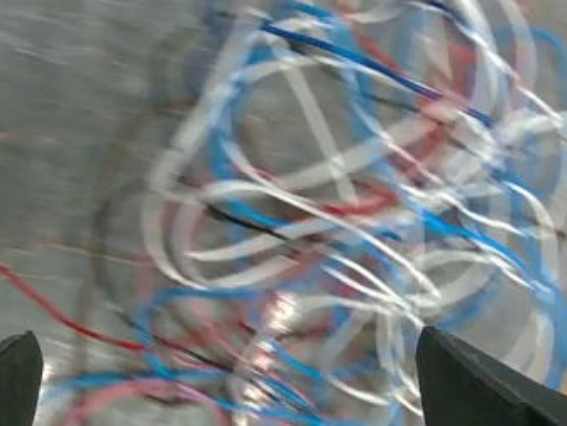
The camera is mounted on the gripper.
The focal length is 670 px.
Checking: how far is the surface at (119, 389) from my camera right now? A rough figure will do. Approximately 21 cm
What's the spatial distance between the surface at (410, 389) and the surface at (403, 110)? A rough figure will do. Approximately 12 cm
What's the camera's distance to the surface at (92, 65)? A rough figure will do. Approximately 21 cm
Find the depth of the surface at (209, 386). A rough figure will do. Approximately 23 cm
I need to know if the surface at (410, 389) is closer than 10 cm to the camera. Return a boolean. False
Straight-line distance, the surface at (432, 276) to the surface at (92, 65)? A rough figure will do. Approximately 16 cm
